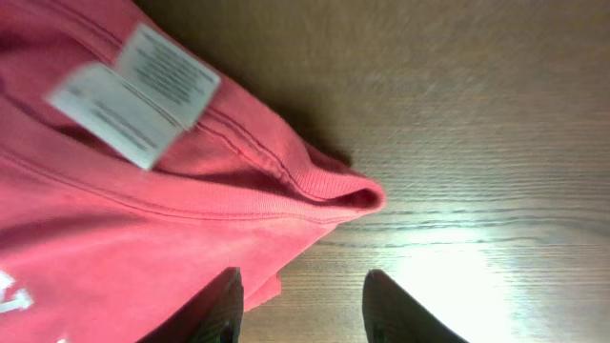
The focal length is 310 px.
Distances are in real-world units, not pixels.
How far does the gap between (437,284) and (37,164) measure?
231 mm

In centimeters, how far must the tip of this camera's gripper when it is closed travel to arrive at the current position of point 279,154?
7.4

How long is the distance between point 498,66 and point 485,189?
0.065m

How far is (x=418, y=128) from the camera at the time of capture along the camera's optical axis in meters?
0.163

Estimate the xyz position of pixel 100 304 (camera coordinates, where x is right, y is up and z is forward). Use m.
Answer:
(-0.121, -0.081, 0.184)

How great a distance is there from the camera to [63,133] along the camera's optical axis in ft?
0.514

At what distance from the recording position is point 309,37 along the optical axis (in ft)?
0.502

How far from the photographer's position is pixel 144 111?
0.473 feet

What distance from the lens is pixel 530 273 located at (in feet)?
0.604

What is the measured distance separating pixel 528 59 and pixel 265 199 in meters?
0.151

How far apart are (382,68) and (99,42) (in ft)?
0.452

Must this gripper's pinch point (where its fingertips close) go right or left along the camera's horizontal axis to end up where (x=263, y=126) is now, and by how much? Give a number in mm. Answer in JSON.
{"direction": "left", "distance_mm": 19}

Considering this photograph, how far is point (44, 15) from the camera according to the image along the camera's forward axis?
0.144 meters

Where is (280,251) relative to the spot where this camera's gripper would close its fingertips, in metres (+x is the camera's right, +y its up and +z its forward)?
(-0.012, -0.011, 0.080)

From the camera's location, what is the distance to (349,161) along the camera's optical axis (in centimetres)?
16.8

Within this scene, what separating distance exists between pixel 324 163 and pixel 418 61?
70mm

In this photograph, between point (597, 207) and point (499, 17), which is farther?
point (597, 207)

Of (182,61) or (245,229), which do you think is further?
(245,229)

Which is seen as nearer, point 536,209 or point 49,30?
point 49,30

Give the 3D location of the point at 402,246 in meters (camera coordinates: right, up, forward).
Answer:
(0.059, -0.044, 0.180)

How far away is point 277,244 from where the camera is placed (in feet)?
0.570

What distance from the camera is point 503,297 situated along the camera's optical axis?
7.41 inches

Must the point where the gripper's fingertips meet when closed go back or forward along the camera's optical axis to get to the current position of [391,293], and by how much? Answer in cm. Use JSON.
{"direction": "back", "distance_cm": 2.1}

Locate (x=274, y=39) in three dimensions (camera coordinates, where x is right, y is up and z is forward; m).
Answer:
(-0.014, 0.065, 0.153)

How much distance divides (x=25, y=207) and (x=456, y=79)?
0.235 metres
